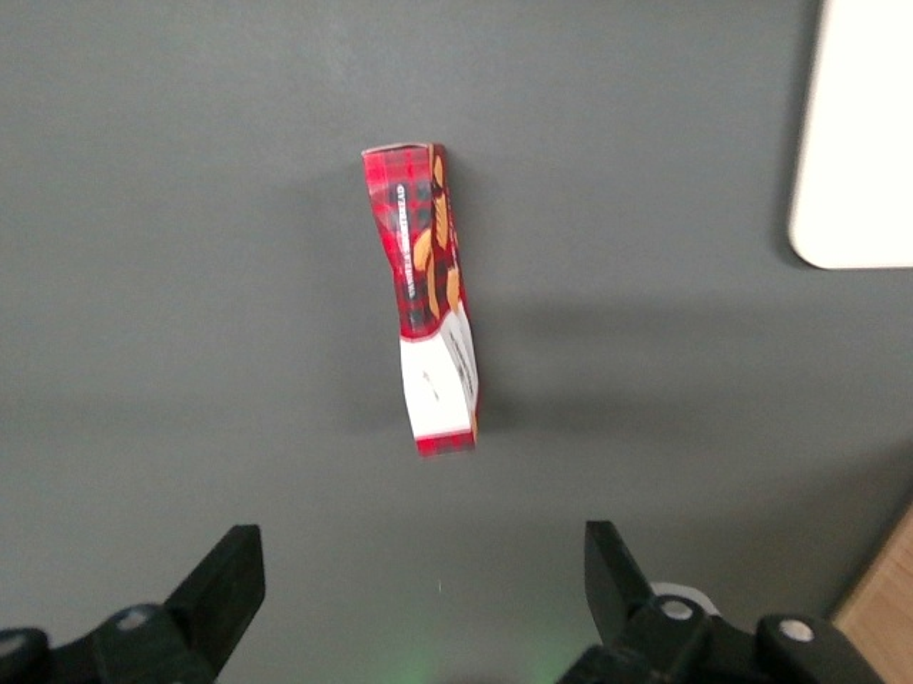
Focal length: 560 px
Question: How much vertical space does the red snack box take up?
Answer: ~11.0cm.

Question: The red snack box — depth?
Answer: ~35.2cm.

